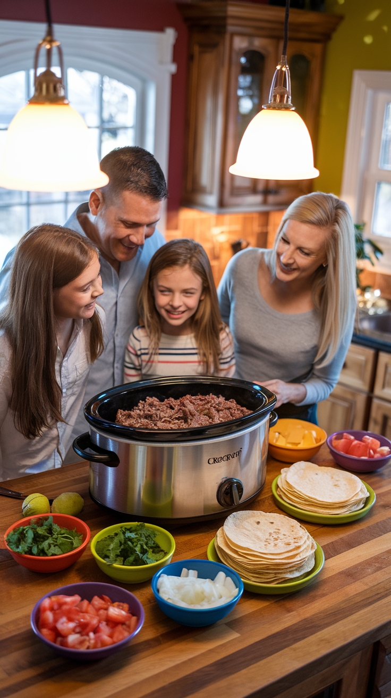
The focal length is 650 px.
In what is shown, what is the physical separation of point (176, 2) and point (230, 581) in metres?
3.30

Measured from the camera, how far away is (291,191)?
4.23m

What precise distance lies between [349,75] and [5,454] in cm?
326

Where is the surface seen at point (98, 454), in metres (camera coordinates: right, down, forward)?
(-0.22, 0.23, 1.45)

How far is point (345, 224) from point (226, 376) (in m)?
0.62

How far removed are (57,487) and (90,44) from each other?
254 centimetres

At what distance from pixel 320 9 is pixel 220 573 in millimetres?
3716

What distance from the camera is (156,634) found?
1.21 meters

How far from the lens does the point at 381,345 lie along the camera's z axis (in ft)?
11.0

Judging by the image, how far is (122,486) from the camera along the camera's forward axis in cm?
145

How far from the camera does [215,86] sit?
12.1 feet

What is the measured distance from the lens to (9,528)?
139 cm

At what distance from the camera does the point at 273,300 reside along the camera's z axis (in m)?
2.25

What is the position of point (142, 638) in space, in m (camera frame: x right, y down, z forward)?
(-0.10, 0.53, 1.19)

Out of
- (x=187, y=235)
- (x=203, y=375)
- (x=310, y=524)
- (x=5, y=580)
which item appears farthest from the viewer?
(x=187, y=235)

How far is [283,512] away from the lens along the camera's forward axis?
5.26 feet

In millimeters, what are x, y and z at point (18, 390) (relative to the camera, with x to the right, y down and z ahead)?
(-447, 104, 1656)

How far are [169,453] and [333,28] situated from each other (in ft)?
11.5

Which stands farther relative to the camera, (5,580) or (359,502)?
(359,502)

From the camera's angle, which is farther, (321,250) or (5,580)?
(321,250)

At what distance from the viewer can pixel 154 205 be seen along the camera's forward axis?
1.87 m

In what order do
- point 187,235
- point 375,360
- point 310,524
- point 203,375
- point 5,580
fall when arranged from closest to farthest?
point 5,580, point 310,524, point 203,375, point 375,360, point 187,235

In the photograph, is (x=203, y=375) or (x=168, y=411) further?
(x=203, y=375)
